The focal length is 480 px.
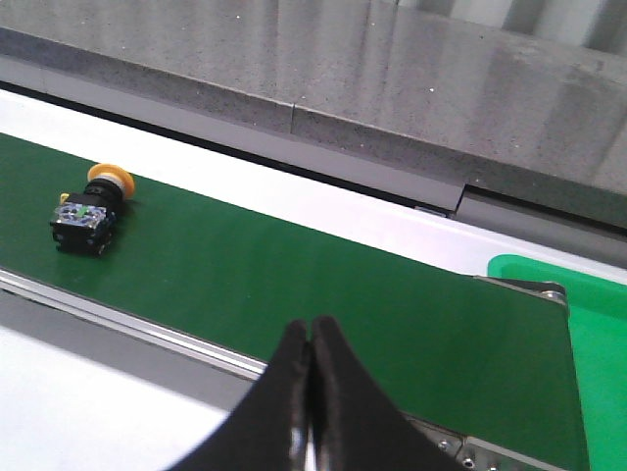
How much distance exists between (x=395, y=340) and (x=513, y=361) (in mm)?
86

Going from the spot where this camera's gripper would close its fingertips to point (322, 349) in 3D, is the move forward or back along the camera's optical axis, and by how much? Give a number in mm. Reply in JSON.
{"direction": "back", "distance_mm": 23}

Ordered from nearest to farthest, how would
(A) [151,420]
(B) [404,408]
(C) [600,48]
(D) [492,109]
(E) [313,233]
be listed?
(B) [404,408] → (A) [151,420] → (E) [313,233] → (D) [492,109] → (C) [600,48]

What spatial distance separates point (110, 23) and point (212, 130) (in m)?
0.23

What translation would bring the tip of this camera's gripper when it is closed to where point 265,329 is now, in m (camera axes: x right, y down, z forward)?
(-0.034, 0.042, 0.224)

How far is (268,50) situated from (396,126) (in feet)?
0.82

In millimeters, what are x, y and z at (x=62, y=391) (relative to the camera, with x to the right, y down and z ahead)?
(-180, 121, 353)

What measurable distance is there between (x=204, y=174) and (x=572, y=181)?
0.42 m

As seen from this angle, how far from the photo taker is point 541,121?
0.64 m

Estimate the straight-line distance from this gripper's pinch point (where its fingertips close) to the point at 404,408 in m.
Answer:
0.21

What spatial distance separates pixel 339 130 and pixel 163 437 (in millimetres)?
373

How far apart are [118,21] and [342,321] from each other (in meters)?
0.58

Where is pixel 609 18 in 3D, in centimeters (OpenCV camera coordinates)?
(59.0, -40.5, 95.6)

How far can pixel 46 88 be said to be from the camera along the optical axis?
673 mm

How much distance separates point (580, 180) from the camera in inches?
20.77

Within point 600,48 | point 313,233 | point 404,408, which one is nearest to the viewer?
point 404,408

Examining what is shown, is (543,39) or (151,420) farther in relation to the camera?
(543,39)

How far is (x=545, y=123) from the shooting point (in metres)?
0.64

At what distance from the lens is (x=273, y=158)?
629 mm

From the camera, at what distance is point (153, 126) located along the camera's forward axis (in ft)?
2.15

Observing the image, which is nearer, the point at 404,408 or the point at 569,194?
the point at 404,408

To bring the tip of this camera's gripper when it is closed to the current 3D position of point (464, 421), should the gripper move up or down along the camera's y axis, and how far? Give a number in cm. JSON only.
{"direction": "down", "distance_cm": 9.1}

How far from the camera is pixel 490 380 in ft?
1.09

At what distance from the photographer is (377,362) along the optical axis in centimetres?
33.0

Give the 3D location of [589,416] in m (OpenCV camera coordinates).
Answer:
(0.228, 0.157, 0.398)

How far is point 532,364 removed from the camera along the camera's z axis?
34.7cm

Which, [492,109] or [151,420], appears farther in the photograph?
[492,109]
